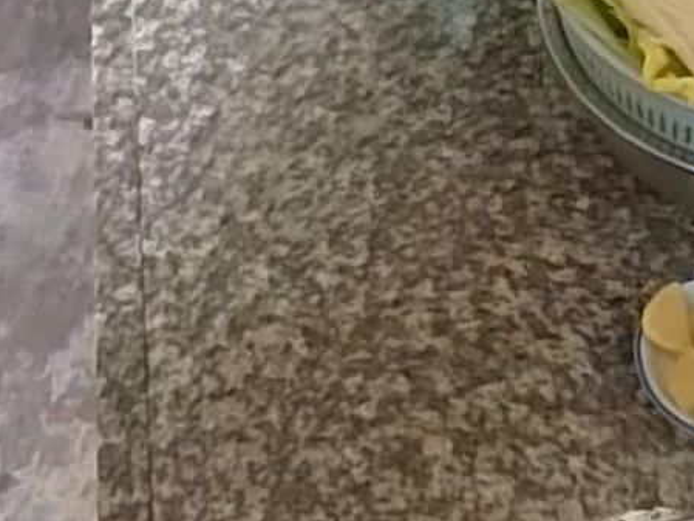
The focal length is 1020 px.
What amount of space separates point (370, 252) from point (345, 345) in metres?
0.060

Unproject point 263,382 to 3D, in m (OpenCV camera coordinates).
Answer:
(-0.044, 0.067, 0.571)

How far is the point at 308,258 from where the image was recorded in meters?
0.605

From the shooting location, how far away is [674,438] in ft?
1.695

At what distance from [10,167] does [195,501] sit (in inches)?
49.72

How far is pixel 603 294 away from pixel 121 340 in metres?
0.271

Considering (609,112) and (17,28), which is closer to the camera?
(609,112)

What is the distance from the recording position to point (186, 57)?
69.8cm

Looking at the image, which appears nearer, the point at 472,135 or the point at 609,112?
the point at 609,112

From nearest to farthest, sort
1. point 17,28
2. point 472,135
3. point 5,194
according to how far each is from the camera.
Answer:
point 472,135, point 5,194, point 17,28

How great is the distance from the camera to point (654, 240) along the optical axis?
1.895ft

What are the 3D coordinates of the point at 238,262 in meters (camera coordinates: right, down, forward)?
(-0.062, 0.001, 0.612)

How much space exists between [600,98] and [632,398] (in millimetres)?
159

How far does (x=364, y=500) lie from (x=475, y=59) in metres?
0.301

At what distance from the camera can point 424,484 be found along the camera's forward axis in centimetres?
52.7

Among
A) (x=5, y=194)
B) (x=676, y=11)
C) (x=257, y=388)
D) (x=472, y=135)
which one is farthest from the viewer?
(x=5, y=194)

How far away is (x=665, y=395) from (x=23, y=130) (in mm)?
1408

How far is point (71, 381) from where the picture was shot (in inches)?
57.47

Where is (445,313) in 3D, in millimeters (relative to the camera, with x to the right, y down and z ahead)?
(56, 30, 575)

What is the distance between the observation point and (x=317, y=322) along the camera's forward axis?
583mm

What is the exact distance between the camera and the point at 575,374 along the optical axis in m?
0.539

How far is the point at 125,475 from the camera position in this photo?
0.552 metres

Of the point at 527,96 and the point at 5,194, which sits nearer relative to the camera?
the point at 527,96
